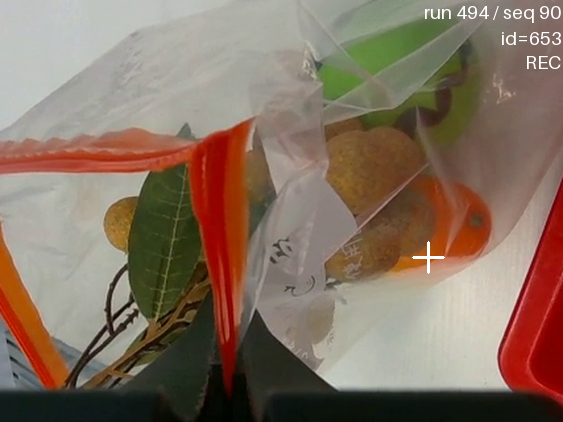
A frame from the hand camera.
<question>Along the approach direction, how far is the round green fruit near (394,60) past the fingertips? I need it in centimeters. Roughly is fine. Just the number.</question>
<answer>16</answer>
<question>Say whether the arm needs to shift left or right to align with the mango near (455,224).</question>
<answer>right</answer>
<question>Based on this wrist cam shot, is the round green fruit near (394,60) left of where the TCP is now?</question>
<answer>no</answer>
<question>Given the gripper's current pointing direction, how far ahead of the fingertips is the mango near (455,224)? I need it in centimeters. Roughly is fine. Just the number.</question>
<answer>9</answer>
